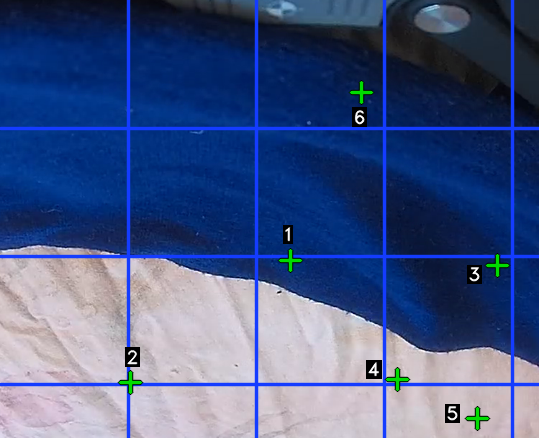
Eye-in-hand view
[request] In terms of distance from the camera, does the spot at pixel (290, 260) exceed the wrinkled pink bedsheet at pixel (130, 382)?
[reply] no
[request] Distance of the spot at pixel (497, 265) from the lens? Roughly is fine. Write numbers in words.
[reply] six inches
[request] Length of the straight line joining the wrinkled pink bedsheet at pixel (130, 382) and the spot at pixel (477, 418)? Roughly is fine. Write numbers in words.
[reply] seven inches
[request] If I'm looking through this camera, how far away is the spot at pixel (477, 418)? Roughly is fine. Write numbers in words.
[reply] ten inches
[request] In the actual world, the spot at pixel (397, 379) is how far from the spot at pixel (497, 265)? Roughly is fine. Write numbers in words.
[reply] three inches
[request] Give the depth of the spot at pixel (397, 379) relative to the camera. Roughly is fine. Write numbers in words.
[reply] nine inches
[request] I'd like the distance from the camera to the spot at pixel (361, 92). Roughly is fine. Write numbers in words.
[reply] four inches
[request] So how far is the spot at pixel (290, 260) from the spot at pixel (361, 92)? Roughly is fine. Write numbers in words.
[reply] three inches
